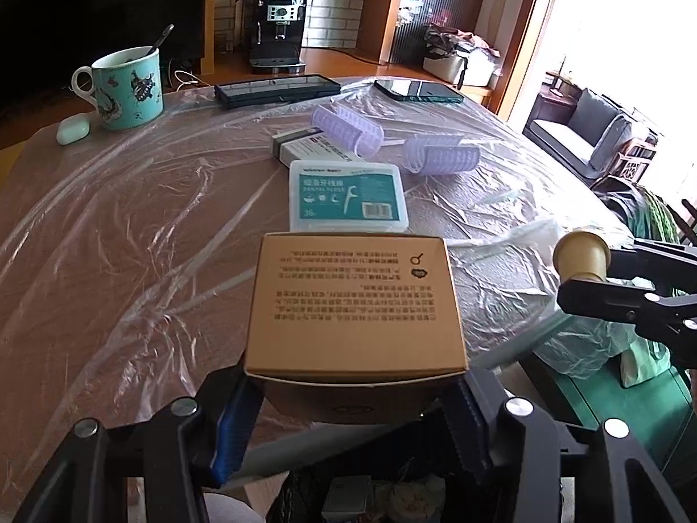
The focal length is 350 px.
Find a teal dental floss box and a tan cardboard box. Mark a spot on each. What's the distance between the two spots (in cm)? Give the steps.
Teal dental floss box: pixel (347, 195), depth ~ 23.2 cm
Tan cardboard box: pixel (356, 309), depth ~ 9.0 cm
Offset across the image ~ 5.5 cm
Depth offset = 23.2 - 9.0 = 14.2 cm
Distance = sqrt(offset across the image**2 + depth offset**2) = sqrt(5.5**2 + 14.2**2) = 15.2 cm
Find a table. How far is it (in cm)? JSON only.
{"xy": [97, 255], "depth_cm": 20.0}
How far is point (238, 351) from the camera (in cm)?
17.7
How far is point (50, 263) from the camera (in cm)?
18.6
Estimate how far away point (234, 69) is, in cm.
124.6
